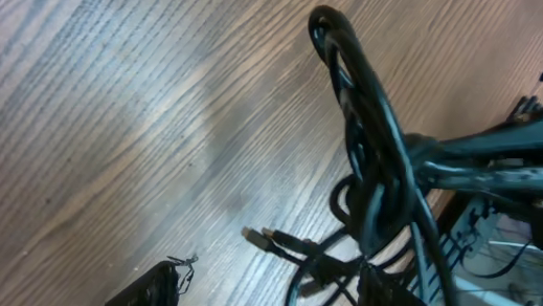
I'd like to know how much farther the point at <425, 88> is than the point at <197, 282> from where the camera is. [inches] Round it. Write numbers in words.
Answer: Four inches
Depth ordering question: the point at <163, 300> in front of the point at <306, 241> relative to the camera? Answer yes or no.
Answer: Yes
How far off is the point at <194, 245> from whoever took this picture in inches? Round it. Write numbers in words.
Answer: Thirteen inches
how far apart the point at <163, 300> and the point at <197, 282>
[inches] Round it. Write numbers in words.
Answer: Eleven inches
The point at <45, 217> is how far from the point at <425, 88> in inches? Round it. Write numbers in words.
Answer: Seventeen inches
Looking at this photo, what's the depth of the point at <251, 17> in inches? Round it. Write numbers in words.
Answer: Thirteen inches
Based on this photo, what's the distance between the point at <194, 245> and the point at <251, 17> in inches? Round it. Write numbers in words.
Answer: Nine inches
